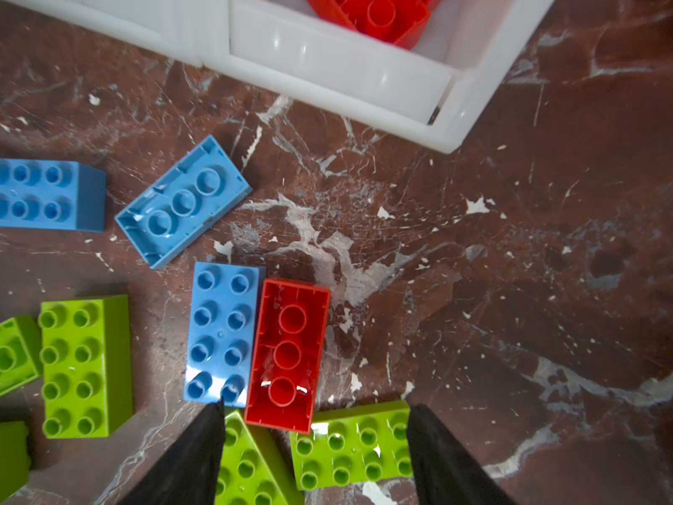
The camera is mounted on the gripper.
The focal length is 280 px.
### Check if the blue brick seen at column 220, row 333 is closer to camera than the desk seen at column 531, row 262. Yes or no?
Yes

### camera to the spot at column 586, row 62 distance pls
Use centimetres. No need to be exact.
About 16 centimetres from the camera.

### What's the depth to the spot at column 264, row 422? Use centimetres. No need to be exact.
Looks like 13 centimetres.

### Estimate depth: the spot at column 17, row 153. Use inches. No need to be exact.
Looks like 6 inches.

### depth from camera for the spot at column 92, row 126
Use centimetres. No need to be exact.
Its depth is about 15 centimetres.

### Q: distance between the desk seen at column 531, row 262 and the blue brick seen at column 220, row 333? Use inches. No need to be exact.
About 7 inches, straight-line.

